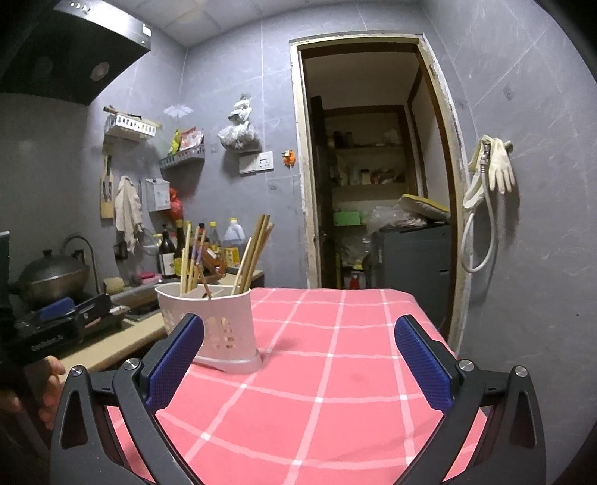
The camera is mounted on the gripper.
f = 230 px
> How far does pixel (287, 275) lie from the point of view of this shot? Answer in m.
1.041
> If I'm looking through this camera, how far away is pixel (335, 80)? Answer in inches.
67.2
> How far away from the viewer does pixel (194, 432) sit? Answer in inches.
6.9
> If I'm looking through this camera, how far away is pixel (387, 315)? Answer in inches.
17.8
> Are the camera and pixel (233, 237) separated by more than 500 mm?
yes
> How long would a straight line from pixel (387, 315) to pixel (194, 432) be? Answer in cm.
42.1
